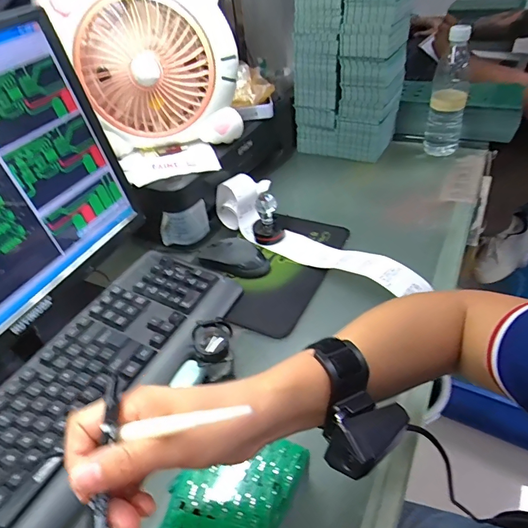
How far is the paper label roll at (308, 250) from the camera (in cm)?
62.0
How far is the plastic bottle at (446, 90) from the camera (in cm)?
76.6
